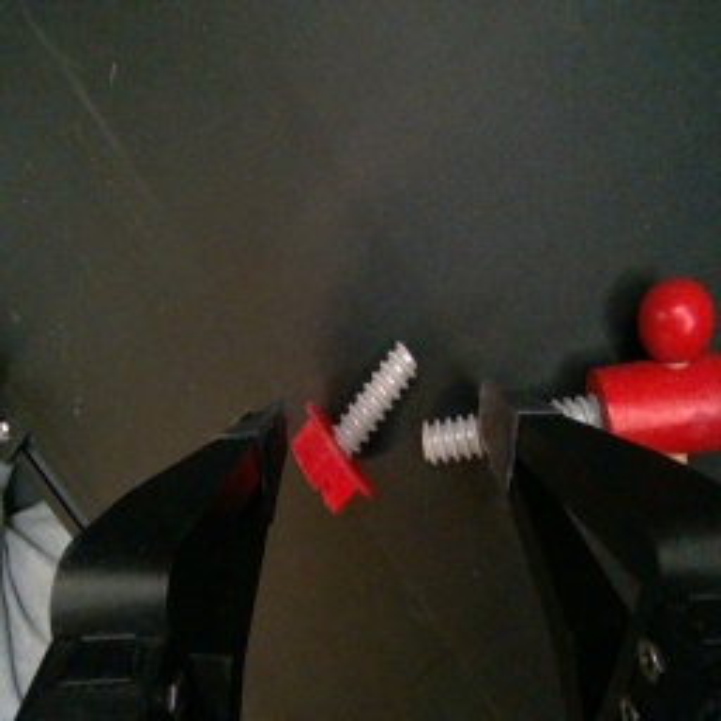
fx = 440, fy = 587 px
Estimate the real-world distance between the spot at pixel (63,77) and the spot at pixel (623,350). (in cm)
21.8 centimeters.
Does the gap between the lens and the spot at pixel (682,322) exceed 20 centimeters? Yes or no?
No.
Can you tell how far the spot at pixel (63,77) is from the camera in cm?
16.9 centimeters.
If I'm looking through this camera, how far away is the spot at pixel (668,435) in cm?
12.5 centimeters.
How far from the spot at pixel (694,412) is the spot at pixel (682,322) in cm?
1.9 centimeters.
How far apart, point to point, are the spot at pixel (668,435) and the spot at pixel (139,471) in cm?
19.7 centimeters.
please estimate depth for the spot at pixel (381,387)
(in cm)
15.5 centimeters.
